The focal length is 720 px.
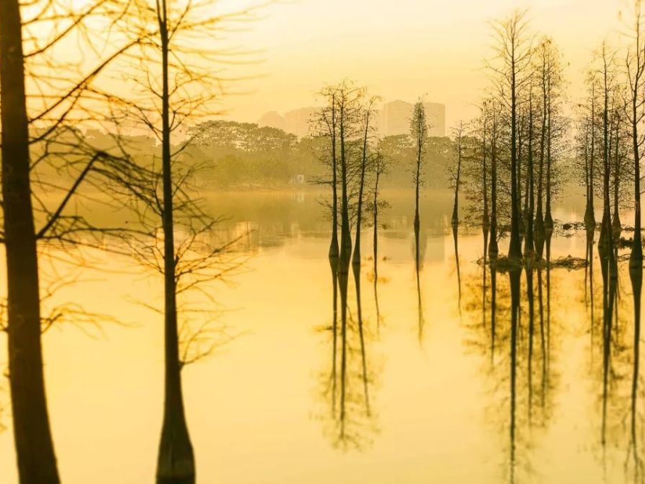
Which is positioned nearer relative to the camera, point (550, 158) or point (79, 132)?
point (79, 132)

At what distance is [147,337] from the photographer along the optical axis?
85.7 feet

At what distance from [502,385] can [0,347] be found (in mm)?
16105

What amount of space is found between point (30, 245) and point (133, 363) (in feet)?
49.1

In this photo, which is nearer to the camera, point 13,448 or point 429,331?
point 13,448

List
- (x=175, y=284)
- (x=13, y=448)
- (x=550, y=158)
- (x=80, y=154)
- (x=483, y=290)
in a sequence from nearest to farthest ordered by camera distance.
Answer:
(x=80, y=154) < (x=175, y=284) < (x=13, y=448) < (x=483, y=290) < (x=550, y=158)

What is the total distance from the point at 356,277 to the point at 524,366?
20286 millimetres

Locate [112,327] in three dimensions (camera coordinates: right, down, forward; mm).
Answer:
(-7961, 3253, 27623)

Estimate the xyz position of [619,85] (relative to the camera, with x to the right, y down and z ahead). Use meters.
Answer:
(21.60, -11.36, 52.19)

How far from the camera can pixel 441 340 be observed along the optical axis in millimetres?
24905

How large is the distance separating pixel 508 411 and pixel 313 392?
17.1 ft

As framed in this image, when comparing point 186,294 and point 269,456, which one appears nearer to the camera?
point 269,456

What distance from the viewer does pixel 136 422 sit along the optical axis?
17141 millimetres

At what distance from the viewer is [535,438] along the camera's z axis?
50.1 feet

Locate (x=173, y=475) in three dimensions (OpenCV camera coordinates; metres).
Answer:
(-2.58, 4.05, 12.58)

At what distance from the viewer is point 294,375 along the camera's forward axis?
21084 mm

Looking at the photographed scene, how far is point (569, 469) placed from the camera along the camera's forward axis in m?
13.5

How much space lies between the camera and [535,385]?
19168mm

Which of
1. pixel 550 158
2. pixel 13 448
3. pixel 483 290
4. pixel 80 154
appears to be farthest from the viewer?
pixel 550 158

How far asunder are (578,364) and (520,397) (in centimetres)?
375

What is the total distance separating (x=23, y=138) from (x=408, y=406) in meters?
12.5

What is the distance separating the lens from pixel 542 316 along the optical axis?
28.1 m

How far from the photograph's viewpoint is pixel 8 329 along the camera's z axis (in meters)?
8.13
